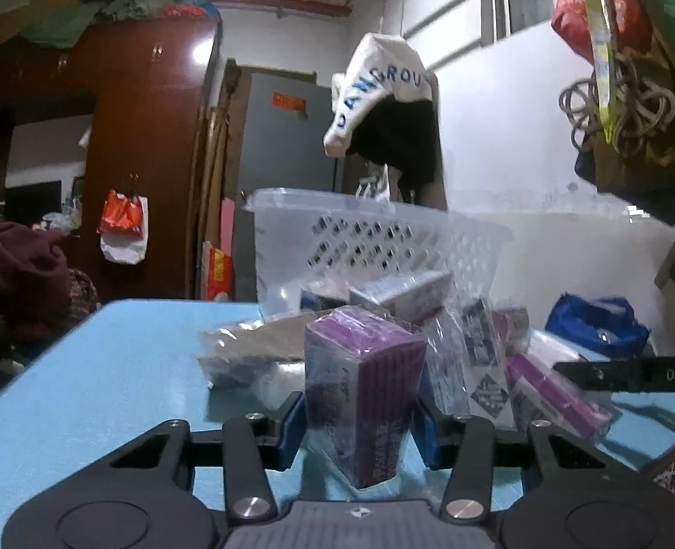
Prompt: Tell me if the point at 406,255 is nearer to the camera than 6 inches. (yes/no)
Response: No.

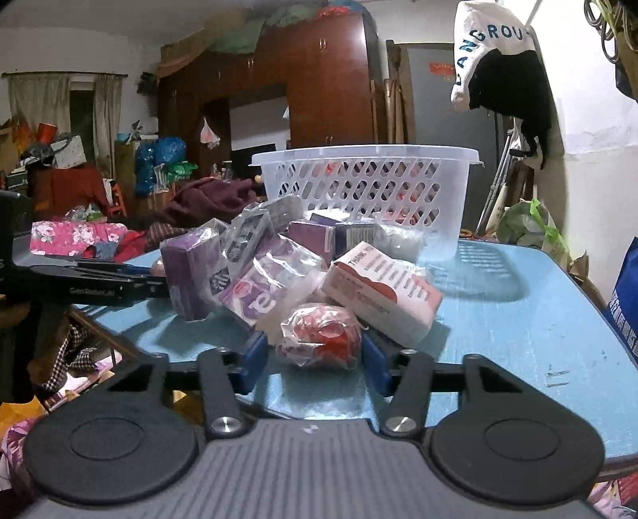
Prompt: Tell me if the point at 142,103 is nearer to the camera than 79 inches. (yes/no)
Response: No.

